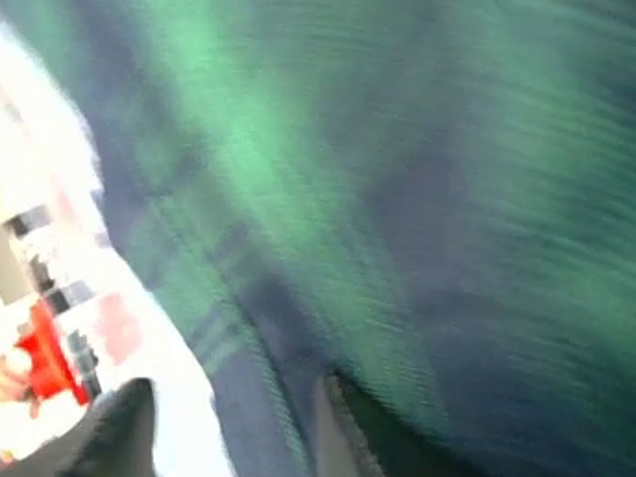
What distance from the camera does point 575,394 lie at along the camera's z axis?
0.329 feet

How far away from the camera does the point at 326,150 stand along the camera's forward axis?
0.393 ft

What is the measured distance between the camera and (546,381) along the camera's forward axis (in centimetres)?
10.3

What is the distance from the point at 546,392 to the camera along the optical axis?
4.10 inches

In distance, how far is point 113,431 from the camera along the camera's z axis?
106 mm

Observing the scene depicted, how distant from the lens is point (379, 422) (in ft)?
0.37

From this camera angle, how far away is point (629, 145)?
7.4 centimetres
